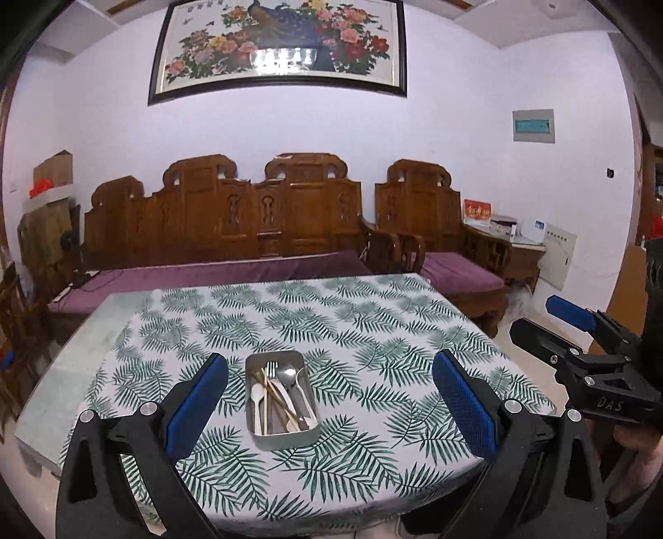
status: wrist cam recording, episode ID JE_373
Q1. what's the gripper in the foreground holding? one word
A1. Nothing

Q2. Range to point 178,251?
A2. 1.44 m

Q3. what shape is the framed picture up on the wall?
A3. It's rectangular.

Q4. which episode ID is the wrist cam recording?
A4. JE_373

Q5. Estimate the distance from the camera to point 405,115.
A5. 1.47 m

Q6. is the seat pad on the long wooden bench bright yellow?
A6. No, the seat pad is purple.

Q7. Please compute the straight-line distance between the carved wooden sofa at 249,216 and the spot at 257,393.
A7. 1.27 m

